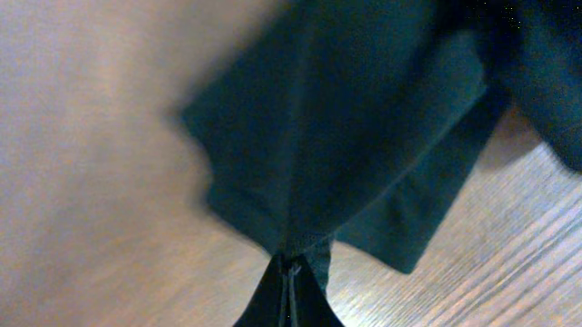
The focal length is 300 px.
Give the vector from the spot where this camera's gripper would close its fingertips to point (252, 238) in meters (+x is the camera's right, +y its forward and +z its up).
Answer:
(-0.023, 0.086, -0.012)

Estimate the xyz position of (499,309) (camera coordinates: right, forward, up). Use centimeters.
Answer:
(11.8, 16.5, -8.3)

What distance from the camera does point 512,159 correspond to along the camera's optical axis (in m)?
0.15

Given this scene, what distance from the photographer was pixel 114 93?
181 mm

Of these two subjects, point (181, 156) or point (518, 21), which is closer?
point (518, 21)

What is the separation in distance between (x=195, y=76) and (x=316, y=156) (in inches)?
3.30

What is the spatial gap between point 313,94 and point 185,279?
0.14 meters

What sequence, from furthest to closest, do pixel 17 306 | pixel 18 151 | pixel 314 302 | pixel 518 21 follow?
1. pixel 17 306
2. pixel 18 151
3. pixel 518 21
4. pixel 314 302

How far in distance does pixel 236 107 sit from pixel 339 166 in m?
0.07

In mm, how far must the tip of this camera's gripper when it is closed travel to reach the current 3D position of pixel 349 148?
87

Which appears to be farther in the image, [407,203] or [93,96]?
[93,96]

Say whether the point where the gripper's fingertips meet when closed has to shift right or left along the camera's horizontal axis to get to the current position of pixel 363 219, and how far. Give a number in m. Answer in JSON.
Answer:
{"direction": "right", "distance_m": 0.041}

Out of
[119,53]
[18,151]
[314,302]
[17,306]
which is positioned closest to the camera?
[314,302]

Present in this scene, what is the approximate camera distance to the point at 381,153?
0.520ft

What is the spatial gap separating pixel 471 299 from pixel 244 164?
152 millimetres

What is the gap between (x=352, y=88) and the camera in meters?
0.16

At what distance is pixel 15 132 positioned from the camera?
19.6 centimetres

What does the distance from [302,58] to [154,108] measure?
9.4 centimetres

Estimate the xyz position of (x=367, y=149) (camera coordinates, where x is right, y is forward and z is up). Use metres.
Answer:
(0.041, 0.161, 0.008)

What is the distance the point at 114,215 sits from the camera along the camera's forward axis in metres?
0.20

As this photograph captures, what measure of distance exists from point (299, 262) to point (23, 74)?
0.727ft

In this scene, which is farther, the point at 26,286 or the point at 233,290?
the point at 26,286

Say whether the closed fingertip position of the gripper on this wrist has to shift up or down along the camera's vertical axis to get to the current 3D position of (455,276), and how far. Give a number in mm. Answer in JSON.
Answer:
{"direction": "down", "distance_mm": 30}

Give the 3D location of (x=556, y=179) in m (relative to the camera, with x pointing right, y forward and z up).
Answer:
(0.137, 0.151, -0.008)

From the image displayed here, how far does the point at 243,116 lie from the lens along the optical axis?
172 millimetres

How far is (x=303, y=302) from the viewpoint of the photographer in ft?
0.21

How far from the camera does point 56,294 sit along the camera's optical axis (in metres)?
0.21
